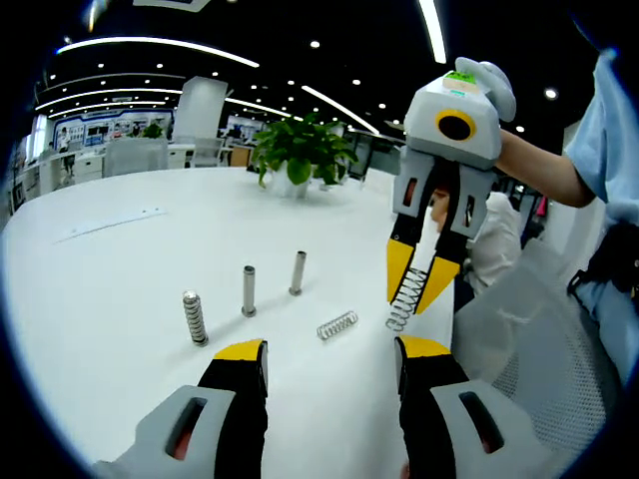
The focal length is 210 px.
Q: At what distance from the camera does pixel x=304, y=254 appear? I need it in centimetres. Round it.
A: 25 cm
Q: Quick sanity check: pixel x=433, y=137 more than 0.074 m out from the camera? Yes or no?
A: yes
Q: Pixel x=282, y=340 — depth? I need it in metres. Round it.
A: 0.20 m
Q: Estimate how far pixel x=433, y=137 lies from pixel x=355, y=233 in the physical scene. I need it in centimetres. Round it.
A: 42 cm
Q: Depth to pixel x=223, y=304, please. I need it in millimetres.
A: 215 mm
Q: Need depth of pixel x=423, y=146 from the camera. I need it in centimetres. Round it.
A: 15 cm
